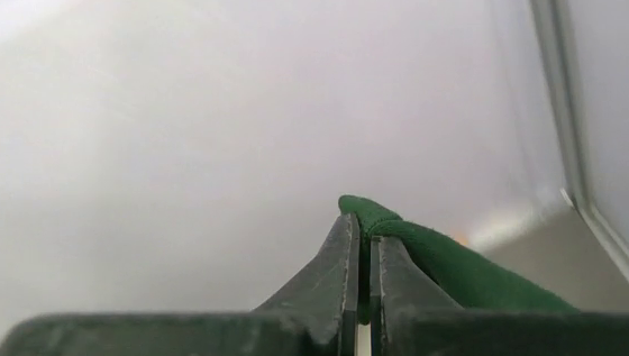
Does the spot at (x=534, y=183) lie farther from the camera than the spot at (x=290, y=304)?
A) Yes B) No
A
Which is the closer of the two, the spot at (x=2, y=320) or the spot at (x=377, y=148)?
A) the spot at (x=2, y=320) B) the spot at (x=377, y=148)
B
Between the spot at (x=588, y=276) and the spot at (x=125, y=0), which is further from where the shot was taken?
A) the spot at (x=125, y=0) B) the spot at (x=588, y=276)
B
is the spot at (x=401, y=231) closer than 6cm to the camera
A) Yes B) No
B
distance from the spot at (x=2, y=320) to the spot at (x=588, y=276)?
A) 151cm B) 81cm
B
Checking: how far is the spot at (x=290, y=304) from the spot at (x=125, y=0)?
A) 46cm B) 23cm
A
